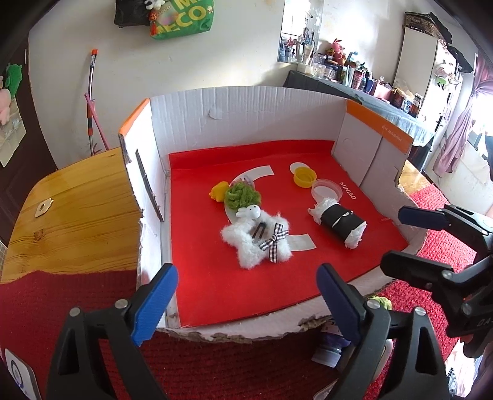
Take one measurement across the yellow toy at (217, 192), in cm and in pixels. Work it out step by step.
True size ≈ 2.1 cm
Edge pixels: (215, 200), (222, 181)
Size in the image = √((222 - 215)² + (200 - 181)²) = 20 px
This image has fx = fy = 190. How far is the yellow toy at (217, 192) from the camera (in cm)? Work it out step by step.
Depth = focal length × true size / size in the image = 190 × 2.1 / 20 = 19.9 cm
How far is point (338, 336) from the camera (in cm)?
10.3
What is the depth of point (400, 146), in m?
0.158
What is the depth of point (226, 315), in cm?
12.5
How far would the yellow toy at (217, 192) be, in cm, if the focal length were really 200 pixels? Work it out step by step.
Depth = focal length × true size / size in the image = 200 × 2.1 / 20 = 21.0 cm
